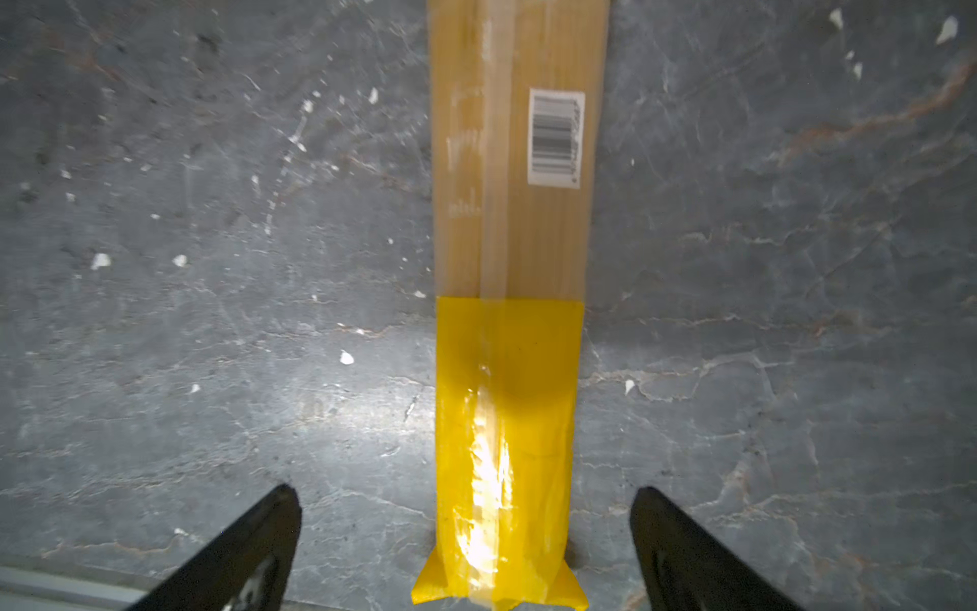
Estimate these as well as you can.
<question>quick check: the yellow-ended bag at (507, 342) left or right of the tool tip</question>
<answer>right</answer>
<question>how much further does the gripper need to advance to be level with the yellow-ended bag
In m, please.</question>
<answer>around 0.06 m</answer>
